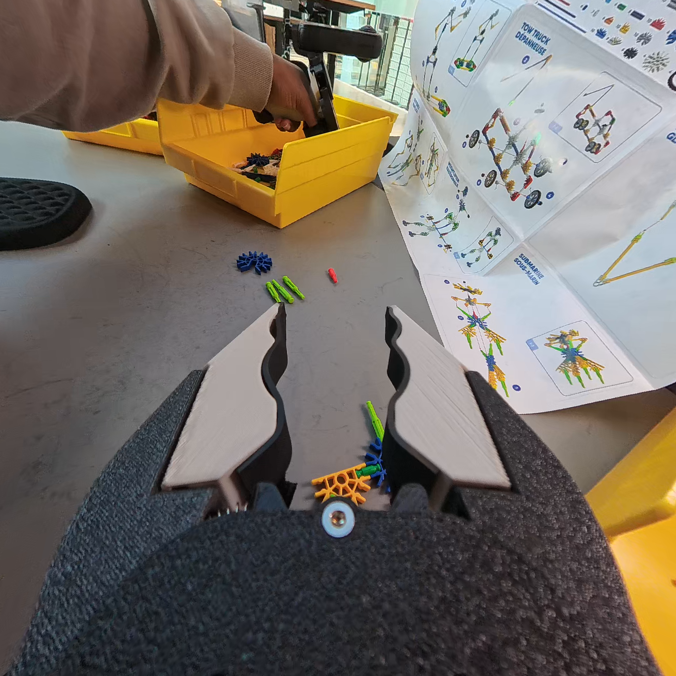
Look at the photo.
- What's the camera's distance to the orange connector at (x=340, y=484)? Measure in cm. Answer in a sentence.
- Seen from the camera, the orange connector at (x=340, y=484) lies at a depth of 17.9 centimetres.
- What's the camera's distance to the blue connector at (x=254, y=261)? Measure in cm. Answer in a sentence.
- Seen from the camera, the blue connector at (x=254, y=261) lies at a depth of 31.8 centimetres.
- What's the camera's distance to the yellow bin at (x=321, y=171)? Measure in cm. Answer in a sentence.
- Seen from the camera, the yellow bin at (x=321, y=171) lies at a depth of 37.0 centimetres.
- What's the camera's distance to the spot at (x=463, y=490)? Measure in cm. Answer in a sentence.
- Seen from the camera, the spot at (x=463, y=490) lies at a depth of 6.1 centimetres.
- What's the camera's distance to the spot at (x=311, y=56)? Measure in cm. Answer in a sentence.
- Seen from the camera, the spot at (x=311, y=56) lies at a depth of 38.5 centimetres.
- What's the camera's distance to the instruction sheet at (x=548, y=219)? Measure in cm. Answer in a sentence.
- Seen from the camera, the instruction sheet at (x=548, y=219) lies at a depth of 29.8 centimetres.
